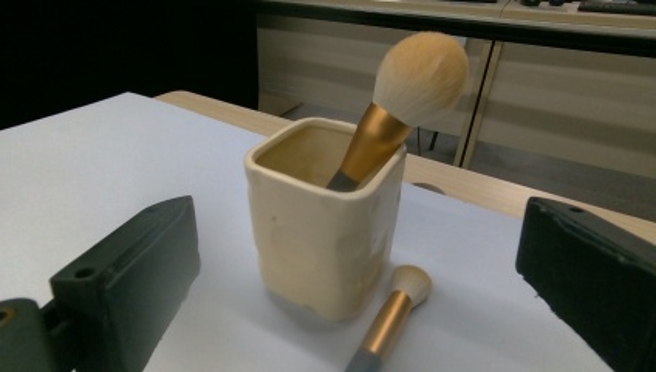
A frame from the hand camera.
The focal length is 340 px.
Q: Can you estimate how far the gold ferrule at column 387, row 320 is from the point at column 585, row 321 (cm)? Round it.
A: 15 centimeters.
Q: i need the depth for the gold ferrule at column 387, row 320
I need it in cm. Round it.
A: 21 centimeters.
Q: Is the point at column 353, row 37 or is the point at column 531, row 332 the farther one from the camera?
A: The point at column 353, row 37.
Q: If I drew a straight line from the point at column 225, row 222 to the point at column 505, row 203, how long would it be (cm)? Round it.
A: 30 centimeters.
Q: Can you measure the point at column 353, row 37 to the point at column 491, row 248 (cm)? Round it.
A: 133 centimeters.
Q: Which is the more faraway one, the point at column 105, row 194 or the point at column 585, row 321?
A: The point at column 105, row 194.
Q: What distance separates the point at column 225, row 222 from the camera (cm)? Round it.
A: 31 centimeters.
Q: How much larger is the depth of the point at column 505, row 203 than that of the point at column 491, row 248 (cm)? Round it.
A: 8 centimeters.
